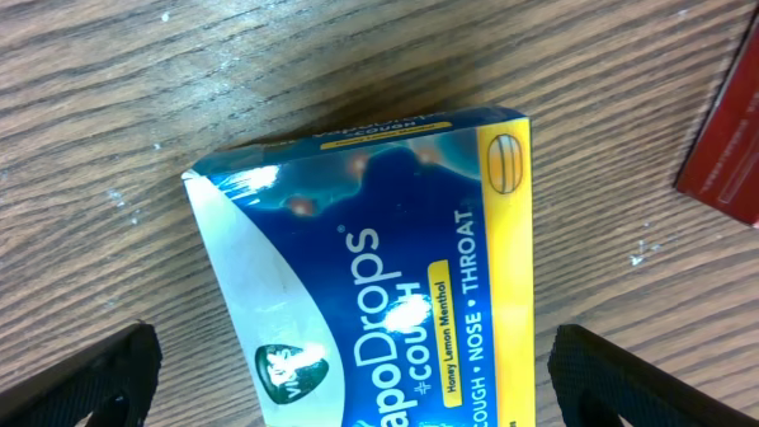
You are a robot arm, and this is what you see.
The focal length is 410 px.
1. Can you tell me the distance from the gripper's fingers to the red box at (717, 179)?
115 millimeters.
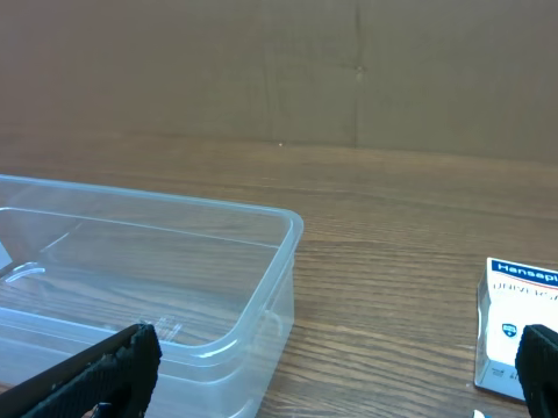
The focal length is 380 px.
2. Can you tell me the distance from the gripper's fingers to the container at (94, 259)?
352 millimeters.
